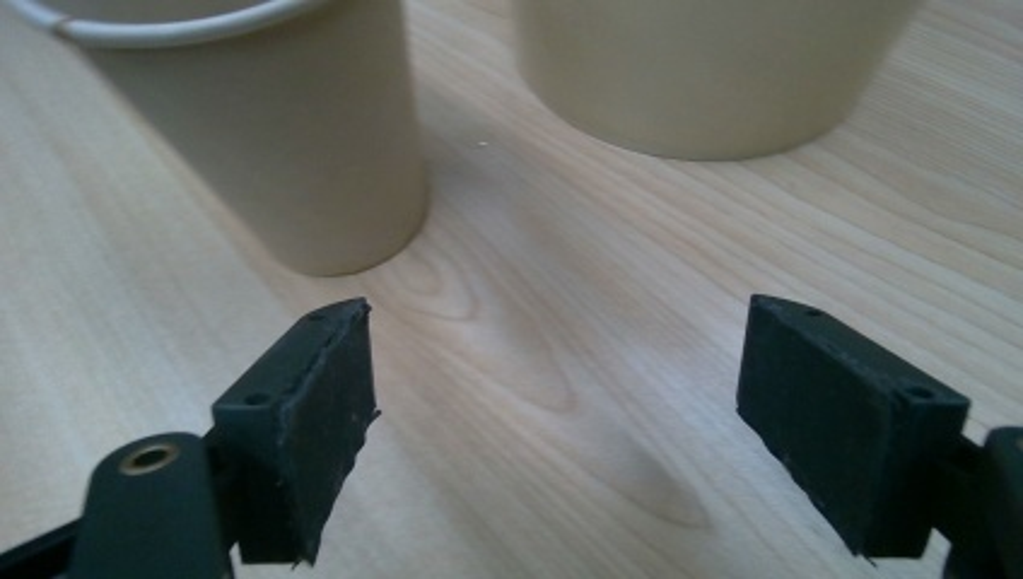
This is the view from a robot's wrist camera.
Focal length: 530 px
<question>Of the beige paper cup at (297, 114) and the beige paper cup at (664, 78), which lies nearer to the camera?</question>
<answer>the beige paper cup at (297, 114)</answer>
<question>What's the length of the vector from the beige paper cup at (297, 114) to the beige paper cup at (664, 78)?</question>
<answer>0.103m</answer>
